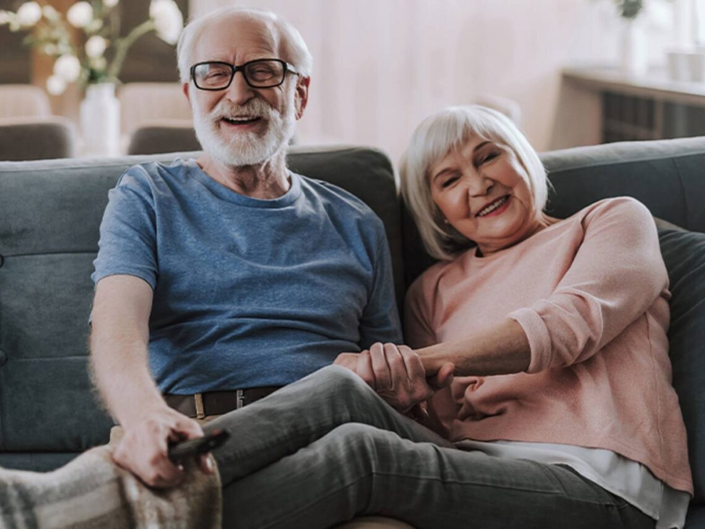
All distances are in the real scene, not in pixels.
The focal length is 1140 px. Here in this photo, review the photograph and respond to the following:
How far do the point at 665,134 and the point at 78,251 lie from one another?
117 inches

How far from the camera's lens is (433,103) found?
5216 mm

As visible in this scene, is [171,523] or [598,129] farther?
[598,129]

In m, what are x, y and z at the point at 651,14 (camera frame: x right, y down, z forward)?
(1.31, -1.10, 5.13)

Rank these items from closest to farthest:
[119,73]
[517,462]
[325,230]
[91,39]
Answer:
[517,462] → [325,230] → [91,39] → [119,73]

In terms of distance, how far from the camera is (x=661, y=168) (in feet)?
6.76

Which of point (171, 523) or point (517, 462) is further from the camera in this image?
point (517, 462)

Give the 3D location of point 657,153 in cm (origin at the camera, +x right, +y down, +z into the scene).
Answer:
(55, -20, 209)

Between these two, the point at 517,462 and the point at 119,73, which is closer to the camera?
the point at 517,462

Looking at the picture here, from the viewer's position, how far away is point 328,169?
1.99m

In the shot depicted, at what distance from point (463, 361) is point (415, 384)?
2.9 inches

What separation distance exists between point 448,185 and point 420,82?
338cm

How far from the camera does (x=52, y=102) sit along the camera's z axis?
4816 mm

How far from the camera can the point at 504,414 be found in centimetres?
172

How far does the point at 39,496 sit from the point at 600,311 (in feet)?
2.71

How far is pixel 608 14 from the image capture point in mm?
5155

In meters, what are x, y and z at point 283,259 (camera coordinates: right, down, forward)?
(-0.11, -0.01, 1.80)

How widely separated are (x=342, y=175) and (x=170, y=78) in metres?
3.01

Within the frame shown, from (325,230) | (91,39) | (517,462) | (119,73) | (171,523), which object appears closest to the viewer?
(171,523)

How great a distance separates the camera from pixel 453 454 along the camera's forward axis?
151 centimetres

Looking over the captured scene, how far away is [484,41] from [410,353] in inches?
148

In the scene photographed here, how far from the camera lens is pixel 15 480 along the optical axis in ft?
3.87

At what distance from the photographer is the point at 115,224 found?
1.70 m
